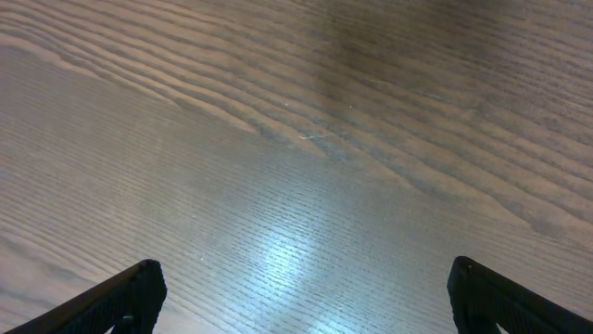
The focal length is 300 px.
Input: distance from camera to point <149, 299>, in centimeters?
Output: roughly 8.7 cm
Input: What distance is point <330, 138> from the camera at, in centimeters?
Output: roughly 24.1 cm
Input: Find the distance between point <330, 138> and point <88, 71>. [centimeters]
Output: roughly 23.0 cm
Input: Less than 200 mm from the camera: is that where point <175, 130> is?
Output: no
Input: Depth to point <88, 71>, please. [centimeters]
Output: roughly 27.3 cm
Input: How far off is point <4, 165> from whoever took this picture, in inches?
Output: roughly 11.7 in
